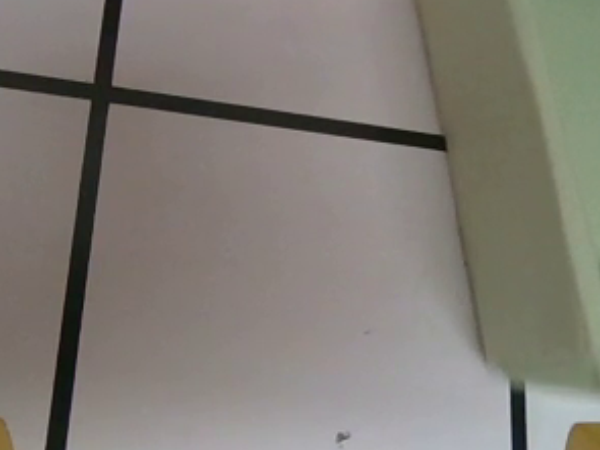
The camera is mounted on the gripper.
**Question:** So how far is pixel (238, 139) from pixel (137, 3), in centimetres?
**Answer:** About 3.9 centimetres, straight-line.

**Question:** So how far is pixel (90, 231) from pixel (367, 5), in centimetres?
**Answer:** About 8.8 centimetres, straight-line.

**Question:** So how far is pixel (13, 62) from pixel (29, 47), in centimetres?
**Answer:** About 0.5 centimetres, straight-line.

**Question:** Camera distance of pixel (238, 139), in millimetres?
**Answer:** I'd say 181 millimetres.

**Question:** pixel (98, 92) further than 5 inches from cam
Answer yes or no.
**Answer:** yes

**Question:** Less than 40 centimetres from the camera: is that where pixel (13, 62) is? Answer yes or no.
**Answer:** yes

